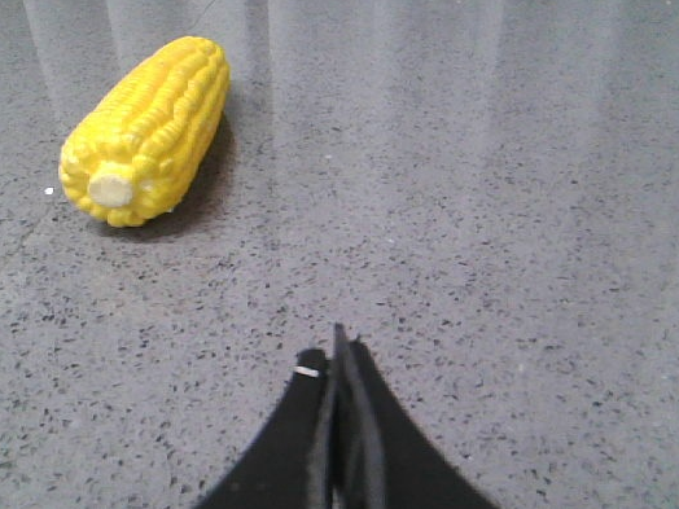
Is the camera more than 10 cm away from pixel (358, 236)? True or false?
True
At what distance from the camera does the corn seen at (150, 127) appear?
24.4 cm
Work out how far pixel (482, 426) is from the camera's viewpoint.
18.5 cm
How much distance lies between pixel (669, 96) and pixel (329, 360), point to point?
36.5 cm
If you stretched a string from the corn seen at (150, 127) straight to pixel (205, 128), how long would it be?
4.4 cm
